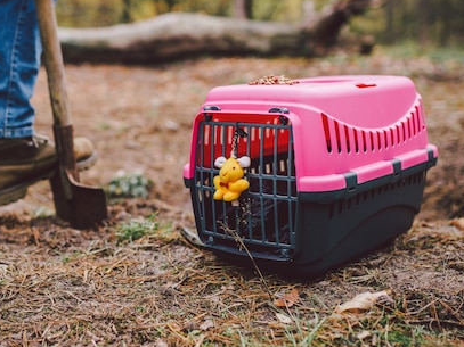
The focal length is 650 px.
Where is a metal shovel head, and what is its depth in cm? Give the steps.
Location: (72, 190)
Edges: (54, 125), (87, 228)
Apparent size = √((87 - 54)² + (228 - 125)²) = 108 px
Actual size ≈ 22.7 cm
Distance = focal length × actual size / apparent size = 650 × 22.7 / 108 = 136.6 cm
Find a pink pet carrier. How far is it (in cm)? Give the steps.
Location: (309, 168)
Edges: (190, 193), (432, 146)
Apparent size = √((432 - 190)² + (193 - 146)²) = 247 px
Actual size ≈ 40.6 cm
Distance = focal length × actual size / apparent size = 650 × 40.6 / 247 = 106.8 cm
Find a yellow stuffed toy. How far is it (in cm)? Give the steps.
Location: (230, 178)
Edges: (225, 200), (235, 157)
Apparent size = √((235 - 225)² + (200 - 157)²) = 44 px
Actual size ≈ 7.1 cm
Distance = focal length × actual size / apparent size = 650 × 7.1 / 44 = 104.9 cm
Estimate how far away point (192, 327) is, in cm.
96.1
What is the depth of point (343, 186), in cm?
99.6
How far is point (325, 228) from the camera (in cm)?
101.6
